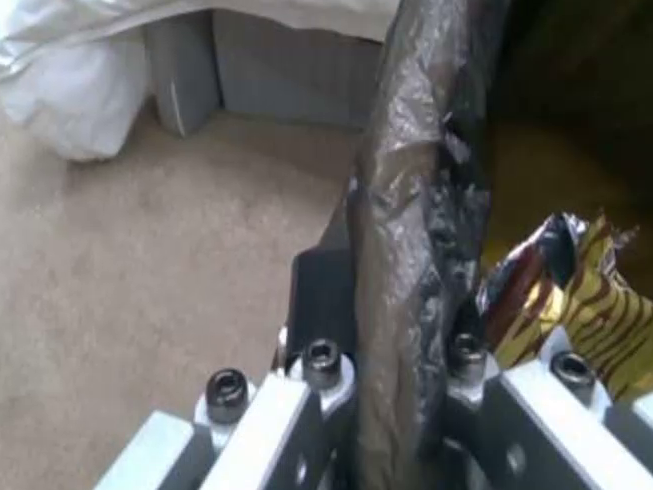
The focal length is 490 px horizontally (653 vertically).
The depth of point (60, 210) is 738 millimeters.
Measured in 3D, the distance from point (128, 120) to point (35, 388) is 338 millimeters.
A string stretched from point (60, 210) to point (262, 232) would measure 312 millimeters.
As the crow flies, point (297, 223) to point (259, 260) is 76 millimeters.
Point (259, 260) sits 701 millimeters from the camera.
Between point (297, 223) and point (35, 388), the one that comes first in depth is point (35, 388).
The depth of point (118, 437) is 565 millimeters.
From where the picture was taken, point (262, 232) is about 728 millimeters away.
